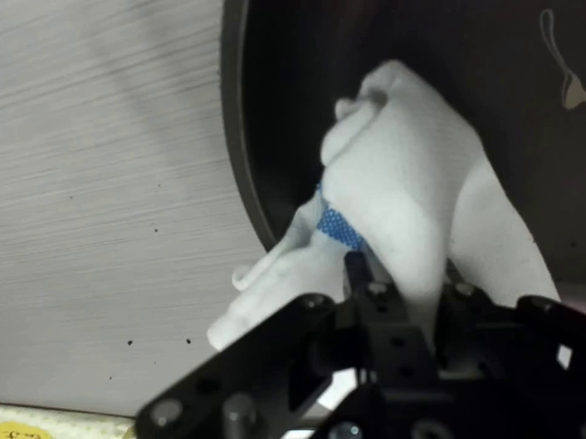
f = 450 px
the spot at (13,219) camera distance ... 28.4 centimetres
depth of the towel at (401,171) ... 14.2 centimetres
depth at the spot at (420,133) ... 14.7 centimetres
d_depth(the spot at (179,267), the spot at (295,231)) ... 11.3 centimetres
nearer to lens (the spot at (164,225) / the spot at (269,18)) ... the spot at (269,18)
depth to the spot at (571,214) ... 20.0 centimetres
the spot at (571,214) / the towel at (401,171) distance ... 11.0 centimetres
